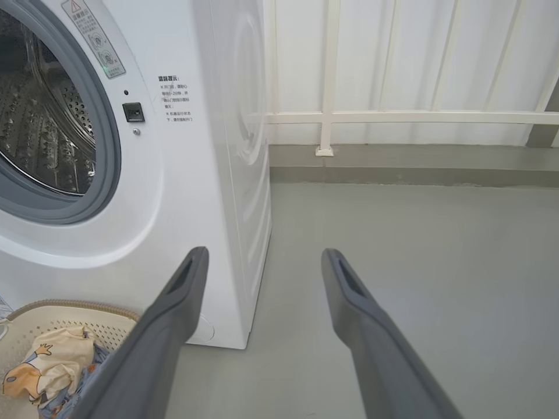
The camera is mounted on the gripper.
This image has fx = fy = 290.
Which object has the greater depth, the surface at (x=261, y=196) or the white railing @ (x=437, y=116)?
[A] the white railing @ (x=437, y=116) [B] the surface at (x=261, y=196)
Answer:
[A]
In this picture, how far from the camera is the surface at (x=145, y=135)?
[A] 32.6cm [B] 69.5cm [C] 22.3cm [D] 47.6cm
Answer:
[A]
What distance separates the surface at (x=135, y=137) from the camera?
[A] 77.2cm [B] 50.4cm [C] 32.9cm
Answer:
[C]
Distance between the surface at (x=145, y=135) and the white railing @ (x=437, y=116) please
[A] 104.9cm [B] 211.0cm [C] 73.9cm [D] 148.8cm
Answer:
[A]
